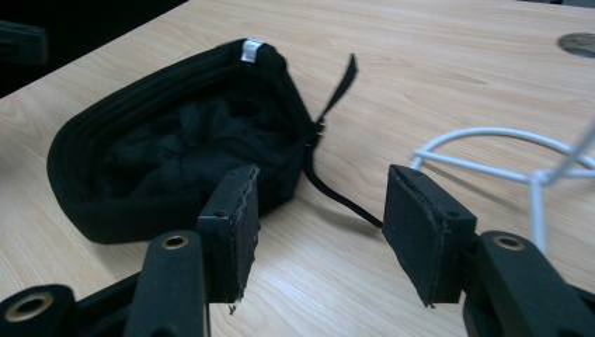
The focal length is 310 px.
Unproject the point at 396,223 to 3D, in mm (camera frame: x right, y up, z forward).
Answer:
(31, -17, 94)

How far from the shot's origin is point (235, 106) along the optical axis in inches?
11.06

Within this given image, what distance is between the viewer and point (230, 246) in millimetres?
72

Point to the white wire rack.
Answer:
(491,150)

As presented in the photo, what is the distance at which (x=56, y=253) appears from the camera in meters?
0.22

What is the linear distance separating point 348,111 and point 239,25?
9.79 inches

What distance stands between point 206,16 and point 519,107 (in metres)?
0.43

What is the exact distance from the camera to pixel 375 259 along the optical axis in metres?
0.19

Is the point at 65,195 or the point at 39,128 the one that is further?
the point at 39,128

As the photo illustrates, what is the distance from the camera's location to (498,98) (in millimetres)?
265

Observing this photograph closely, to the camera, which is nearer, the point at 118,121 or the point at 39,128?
the point at 118,121

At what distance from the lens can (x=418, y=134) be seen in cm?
24.9

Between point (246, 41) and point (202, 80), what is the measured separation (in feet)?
0.19

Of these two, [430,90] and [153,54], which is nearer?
[430,90]

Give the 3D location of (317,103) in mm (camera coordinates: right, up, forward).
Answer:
(20, 62, 292)

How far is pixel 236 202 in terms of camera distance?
0.255ft

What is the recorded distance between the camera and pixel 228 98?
0.28 m

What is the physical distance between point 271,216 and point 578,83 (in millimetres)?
289
